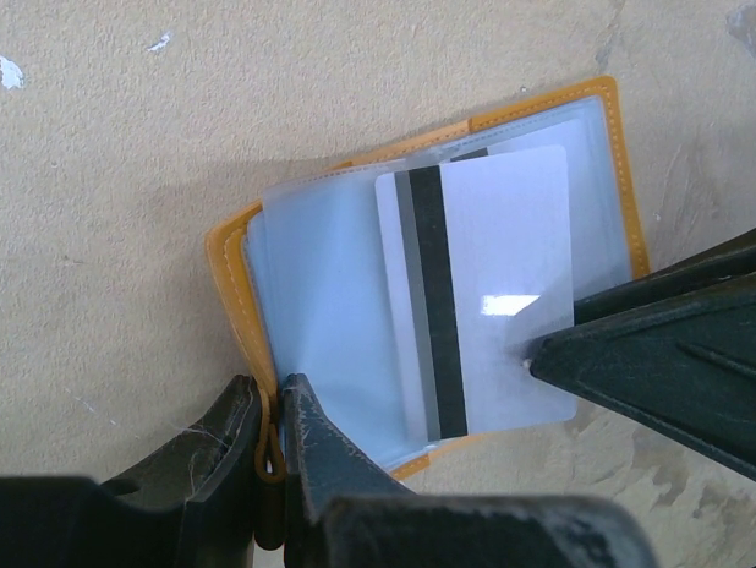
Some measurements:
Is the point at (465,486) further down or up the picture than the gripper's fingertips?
Down.

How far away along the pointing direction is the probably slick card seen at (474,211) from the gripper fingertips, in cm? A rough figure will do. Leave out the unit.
4

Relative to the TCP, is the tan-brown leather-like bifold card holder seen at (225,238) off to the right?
No.

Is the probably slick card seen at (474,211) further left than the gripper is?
No.

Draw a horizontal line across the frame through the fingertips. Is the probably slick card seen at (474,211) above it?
Yes.

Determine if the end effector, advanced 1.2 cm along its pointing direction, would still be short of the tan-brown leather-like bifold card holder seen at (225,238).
Yes.

